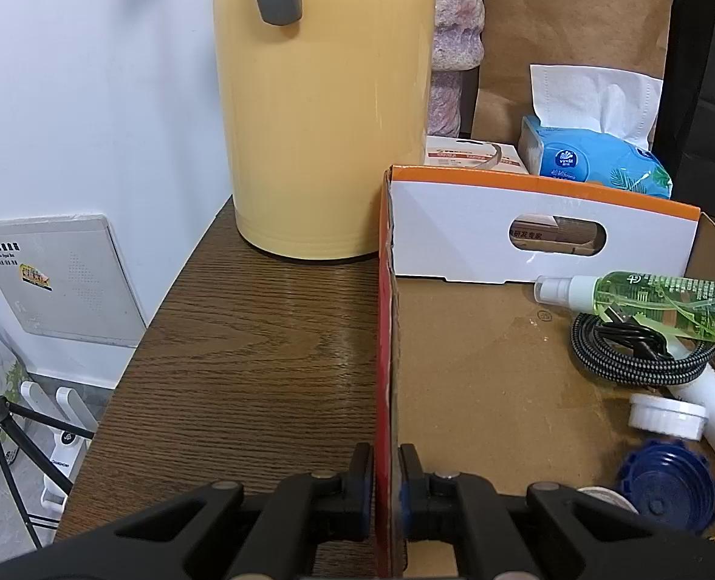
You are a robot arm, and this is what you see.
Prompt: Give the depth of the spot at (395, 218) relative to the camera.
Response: 26.0 cm

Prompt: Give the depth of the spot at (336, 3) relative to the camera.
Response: 19.9 cm

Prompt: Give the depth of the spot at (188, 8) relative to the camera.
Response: 46.4 cm

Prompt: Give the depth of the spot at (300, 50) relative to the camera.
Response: 21.4 cm

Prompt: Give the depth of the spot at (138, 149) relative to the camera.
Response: 60.1 cm

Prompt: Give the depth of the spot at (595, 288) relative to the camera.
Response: 23.0 cm

